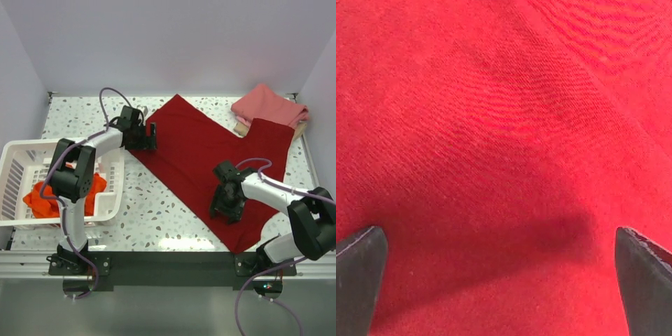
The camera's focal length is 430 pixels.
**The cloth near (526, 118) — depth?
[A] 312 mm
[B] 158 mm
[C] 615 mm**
[B] 158 mm

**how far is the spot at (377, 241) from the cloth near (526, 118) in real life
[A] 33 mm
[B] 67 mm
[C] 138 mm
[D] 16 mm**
[B] 67 mm

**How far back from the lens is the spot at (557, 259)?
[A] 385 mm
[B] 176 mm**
[B] 176 mm

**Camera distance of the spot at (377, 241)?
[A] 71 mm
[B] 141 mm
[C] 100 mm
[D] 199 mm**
[B] 141 mm

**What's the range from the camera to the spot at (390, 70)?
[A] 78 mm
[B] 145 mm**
[B] 145 mm

